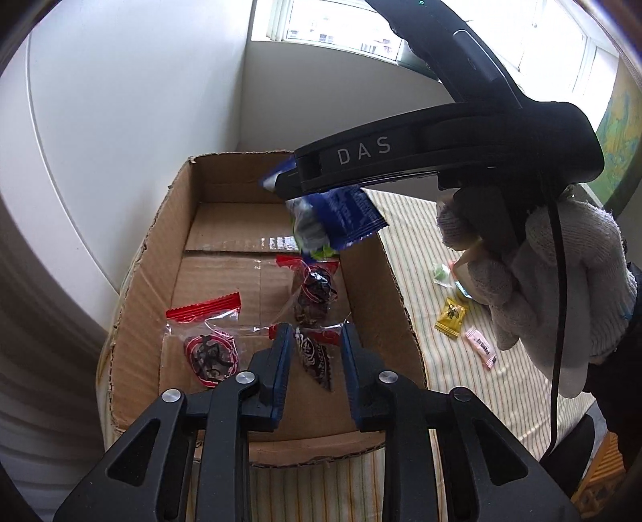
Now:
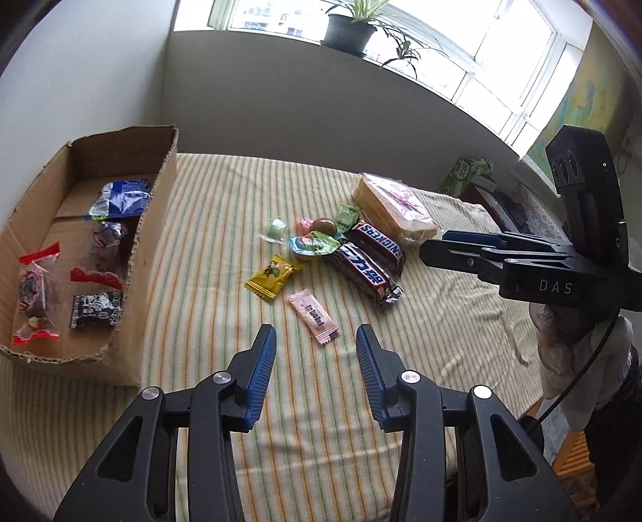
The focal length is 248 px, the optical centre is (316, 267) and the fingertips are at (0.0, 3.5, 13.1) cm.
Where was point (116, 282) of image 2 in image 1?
[336, 338]
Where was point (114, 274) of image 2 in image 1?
[331, 329]
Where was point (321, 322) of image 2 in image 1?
[488, 351]
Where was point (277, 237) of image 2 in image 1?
[444, 280]
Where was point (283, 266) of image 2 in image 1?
[459, 308]
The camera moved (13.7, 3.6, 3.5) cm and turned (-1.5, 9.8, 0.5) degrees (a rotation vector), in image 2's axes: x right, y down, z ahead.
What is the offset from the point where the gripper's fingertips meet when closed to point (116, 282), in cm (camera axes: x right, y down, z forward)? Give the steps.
Match in image 1: (336, 338)
Lens distortion: too large to triangulate
Estimated depth ~ 14.1 cm
Right of the camera ~ -15.1 cm
Down from the camera ~ 1.2 cm
Offset = (right, down, depth) - fingertips = (-15.1, 1.2, 14.1) - (0.0, 3.5, 13.1) = (-15.1, -2.3, 1.0) cm
Is that point where the fingertips would close? no
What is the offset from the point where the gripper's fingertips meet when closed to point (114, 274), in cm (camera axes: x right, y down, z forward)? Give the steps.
Match in image 1: (331, 329)
Lens distortion: too large to triangulate
Estimated depth ~ 14.4 cm
Right of the camera ~ -15.6 cm
Down from the camera ~ 0.6 cm
Offset = (right, down, depth) - fingertips = (-15.6, 0.6, 14.4) - (0.0, 3.5, 13.1) = (-15.6, -2.9, 1.3) cm
Is that point where the fingertips would close? no
